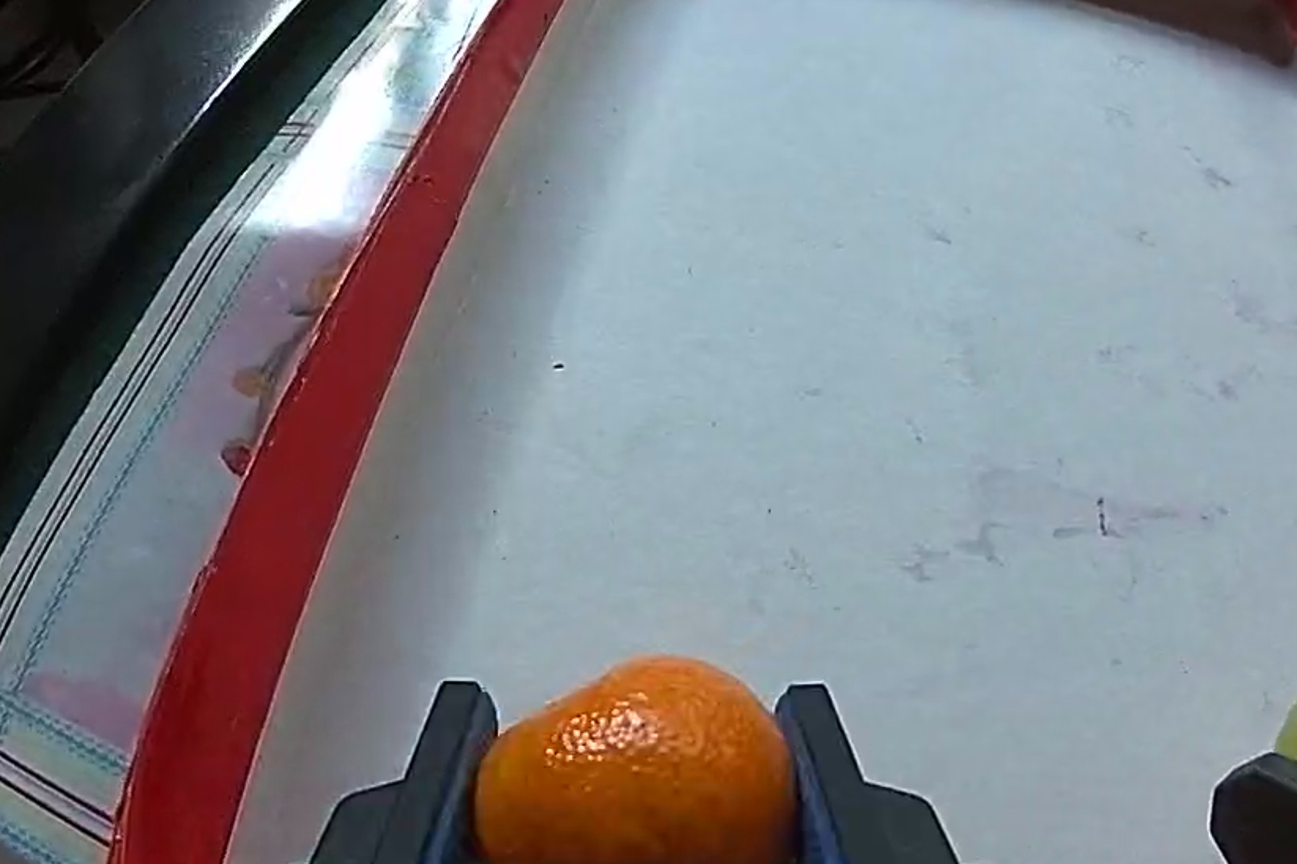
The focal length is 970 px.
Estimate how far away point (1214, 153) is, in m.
0.193
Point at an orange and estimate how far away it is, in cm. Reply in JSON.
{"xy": [631, 812], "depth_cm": 8.6}
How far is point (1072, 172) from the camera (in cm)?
18.8
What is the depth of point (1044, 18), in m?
0.217
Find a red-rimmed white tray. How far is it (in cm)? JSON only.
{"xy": [938, 278], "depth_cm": 17.2}
